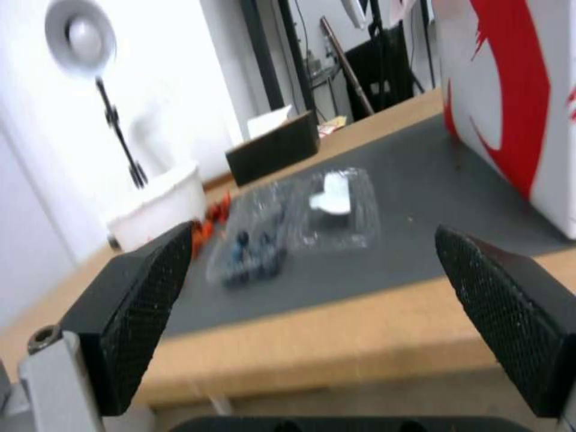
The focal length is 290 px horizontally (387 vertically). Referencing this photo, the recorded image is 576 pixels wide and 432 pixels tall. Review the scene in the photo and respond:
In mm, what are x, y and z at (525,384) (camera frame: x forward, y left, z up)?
(77, -62, -33)

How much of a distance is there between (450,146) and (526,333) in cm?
39.6

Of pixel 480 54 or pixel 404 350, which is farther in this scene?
pixel 480 54

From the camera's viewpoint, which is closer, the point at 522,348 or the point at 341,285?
the point at 522,348

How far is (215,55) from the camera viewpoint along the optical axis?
834mm

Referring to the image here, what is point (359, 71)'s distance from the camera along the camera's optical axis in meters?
2.603

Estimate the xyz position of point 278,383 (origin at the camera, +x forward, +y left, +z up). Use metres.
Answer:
(0.240, 0.008, -0.102)

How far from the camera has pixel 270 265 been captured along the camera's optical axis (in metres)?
0.344

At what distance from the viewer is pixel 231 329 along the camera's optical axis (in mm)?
305

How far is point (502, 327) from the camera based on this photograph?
0.275 ft

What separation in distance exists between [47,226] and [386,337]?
1.411 meters

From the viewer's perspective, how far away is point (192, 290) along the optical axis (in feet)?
1.359

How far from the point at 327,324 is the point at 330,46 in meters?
2.559

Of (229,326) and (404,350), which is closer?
(404,350)

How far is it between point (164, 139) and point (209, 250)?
1.929 ft

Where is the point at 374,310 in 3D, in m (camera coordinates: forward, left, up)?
(0.241, -0.070, -0.057)

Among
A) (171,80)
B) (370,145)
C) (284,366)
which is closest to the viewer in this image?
(284,366)

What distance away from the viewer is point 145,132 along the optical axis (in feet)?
3.204

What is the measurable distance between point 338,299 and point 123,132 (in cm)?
99.0

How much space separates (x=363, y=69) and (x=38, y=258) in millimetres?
2458

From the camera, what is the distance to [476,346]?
0.600 feet

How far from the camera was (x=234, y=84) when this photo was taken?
0.908 metres

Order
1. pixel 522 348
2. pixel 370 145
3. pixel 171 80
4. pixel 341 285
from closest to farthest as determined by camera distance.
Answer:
pixel 522 348 → pixel 341 285 → pixel 370 145 → pixel 171 80
